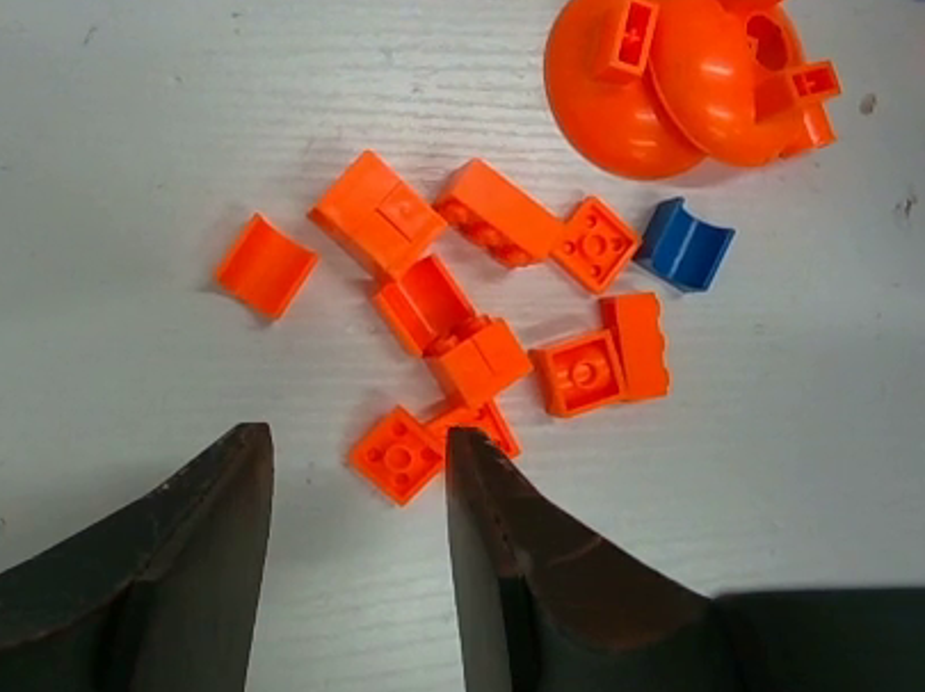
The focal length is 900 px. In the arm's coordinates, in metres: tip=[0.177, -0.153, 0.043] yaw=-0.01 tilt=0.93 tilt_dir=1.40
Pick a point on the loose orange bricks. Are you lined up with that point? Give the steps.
Loose orange bricks: at (469, 320)
Going straight down, the gripper lands at: (337, 424)
Offset right in the picture ≈ 0.026 m
Offset up in the picture ≈ 0.021 m
Picture right, in the arm's axes = (cos(yaw), sin(yaw)) = (cos(-0.01), sin(-0.01)) = (1.000, -0.010)
Picture up, in the arm's axes = (-sin(yaw), cos(yaw)) = (0.010, 1.000)
Move = offset right · picture right + offset up · picture up = 0.026 · (1.000, -0.010) + 0.021 · (0.010, 1.000) = (0.026, 0.021) m
New position = tip + move = (0.177, -0.153) + (0.026, 0.021) = (0.203, -0.132) m
Distance to move = √(0.026² + 0.021²) = 0.033 m
Lined up (within 0.02 m)? 0.033 ≥ 0.02, so no
